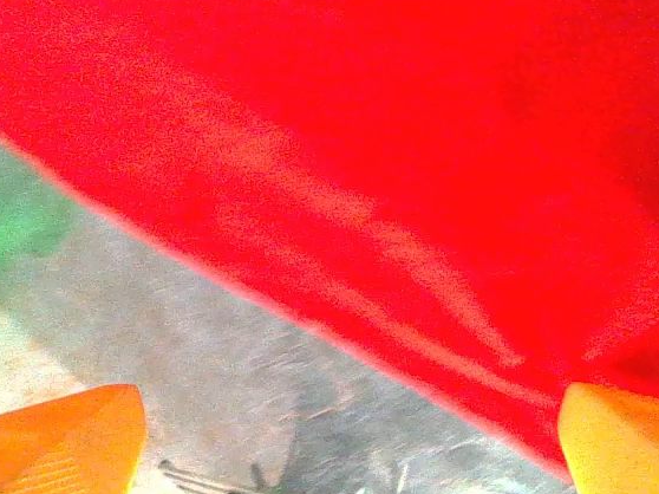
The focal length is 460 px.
> Depth of the point at <341, 481> from the viewer?
1. 0.14 m
2. 0.07 m
3. 0.31 m
3
> Tell me the distance between the camera and the point at <485, 299>.
1. 0.08 m
2. 0.14 m
2
> Camera distance of the point at <52, 355>?
1. 1.89 m
2. 0.57 m
3. 1.04 m
4. 0.32 m
2
> Report the depth value at the point at <633, 294>.
1. 0.22 m
2. 0.11 m
2
